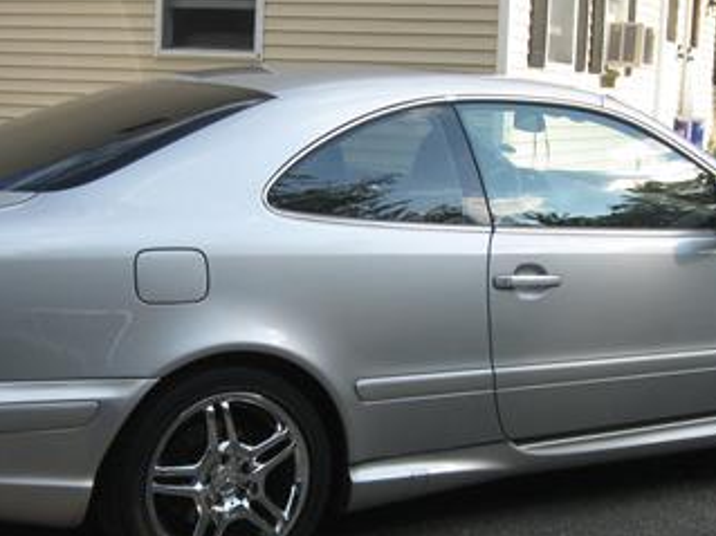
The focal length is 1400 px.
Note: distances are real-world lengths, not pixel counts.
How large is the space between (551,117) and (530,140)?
13cm

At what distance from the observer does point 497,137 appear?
15.3 ft

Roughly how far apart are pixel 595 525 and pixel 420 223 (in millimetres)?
1244

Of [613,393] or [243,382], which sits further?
[613,393]

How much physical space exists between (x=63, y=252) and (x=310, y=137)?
92cm

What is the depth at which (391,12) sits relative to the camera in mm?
10822

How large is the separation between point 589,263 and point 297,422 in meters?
1.17

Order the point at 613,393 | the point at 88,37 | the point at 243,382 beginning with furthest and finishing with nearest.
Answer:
the point at 88,37 > the point at 613,393 > the point at 243,382

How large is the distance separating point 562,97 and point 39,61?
816cm

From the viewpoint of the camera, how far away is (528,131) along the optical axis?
474 cm

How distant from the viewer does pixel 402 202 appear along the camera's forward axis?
4.42 meters

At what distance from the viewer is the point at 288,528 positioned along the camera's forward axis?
13.6 feet

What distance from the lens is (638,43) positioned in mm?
13632

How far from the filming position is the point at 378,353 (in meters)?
4.24

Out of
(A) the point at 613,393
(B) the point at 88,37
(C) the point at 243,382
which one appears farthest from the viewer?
(B) the point at 88,37

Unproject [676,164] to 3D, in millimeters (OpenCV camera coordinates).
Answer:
(1137, -368, 5006)

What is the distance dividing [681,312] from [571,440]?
60cm

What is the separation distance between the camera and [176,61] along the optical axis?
11.7 metres

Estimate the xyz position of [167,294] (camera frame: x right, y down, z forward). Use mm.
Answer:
(-528, 75, 3867)

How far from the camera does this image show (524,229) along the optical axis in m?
4.56

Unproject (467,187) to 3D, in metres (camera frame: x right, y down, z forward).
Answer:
(0.36, -0.26, 4.54)

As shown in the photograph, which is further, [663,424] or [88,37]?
[88,37]

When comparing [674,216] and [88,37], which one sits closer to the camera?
[674,216]
